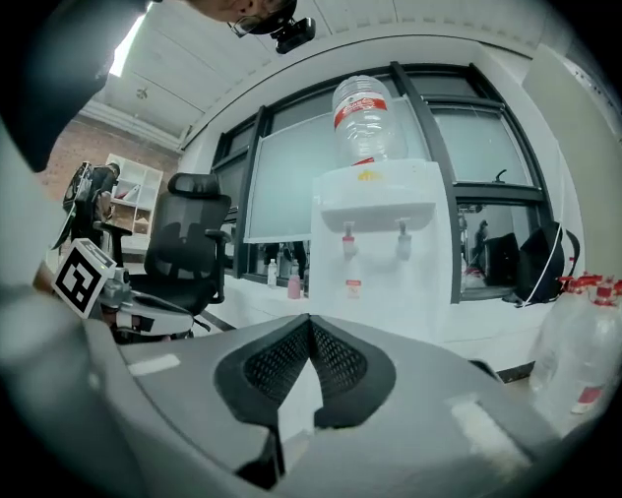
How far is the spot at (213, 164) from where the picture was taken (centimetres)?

The depth is 178.0 centimetres.

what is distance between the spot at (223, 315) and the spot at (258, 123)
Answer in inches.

I'd say 81.0 inches.

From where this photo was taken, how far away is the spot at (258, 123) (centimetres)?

Around 140.6 centimetres.

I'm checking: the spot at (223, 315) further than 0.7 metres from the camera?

Yes

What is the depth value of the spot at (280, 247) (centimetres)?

126.8 centimetres, roughly.

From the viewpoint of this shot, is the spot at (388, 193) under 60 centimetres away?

Yes

